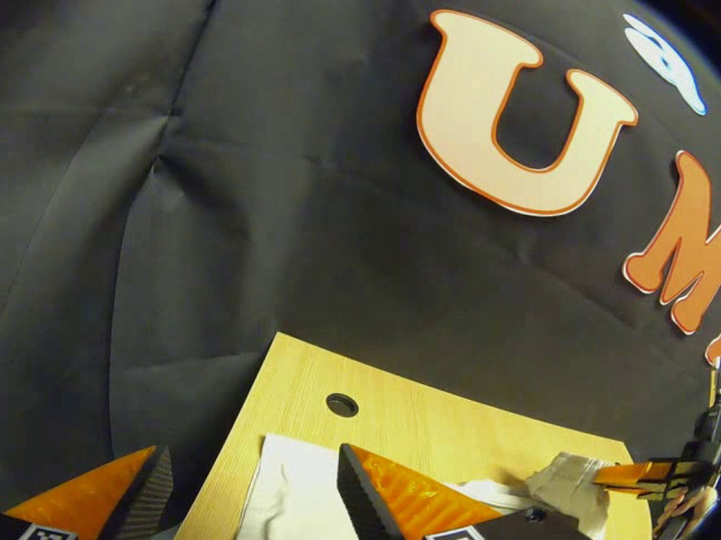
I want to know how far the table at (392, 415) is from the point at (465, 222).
About 357 mm.
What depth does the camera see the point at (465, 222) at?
It's roughly 420 mm from the lens.
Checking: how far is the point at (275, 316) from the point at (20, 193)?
Estimated: 447 mm.
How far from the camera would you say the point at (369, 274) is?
Around 466 mm.
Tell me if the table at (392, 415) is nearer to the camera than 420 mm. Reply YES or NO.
NO
